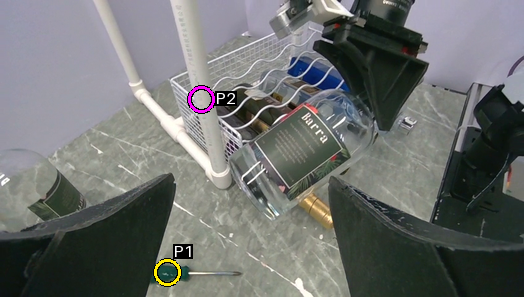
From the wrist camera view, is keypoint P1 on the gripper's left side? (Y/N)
Y
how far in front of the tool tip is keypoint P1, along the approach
2.1 cm
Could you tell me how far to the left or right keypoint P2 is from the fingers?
left 7.3 cm
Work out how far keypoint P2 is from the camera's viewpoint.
34.1 cm
